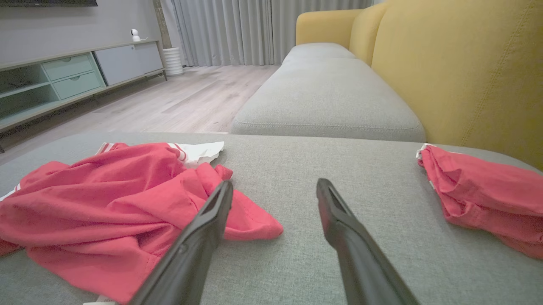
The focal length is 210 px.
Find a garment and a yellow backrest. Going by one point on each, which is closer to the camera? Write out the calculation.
Garment: pixel (96, 214), depth ≈ 19.9 cm
Yellow backrest: pixel (457, 59), depth ≈ 47.9 cm
Comparison: 19.9 < 47.9
Closer to the camera: garment
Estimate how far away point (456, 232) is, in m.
0.208
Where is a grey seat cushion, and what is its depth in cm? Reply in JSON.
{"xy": [459, 268], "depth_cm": 17.9}
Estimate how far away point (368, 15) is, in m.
1.448
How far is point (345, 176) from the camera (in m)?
0.290
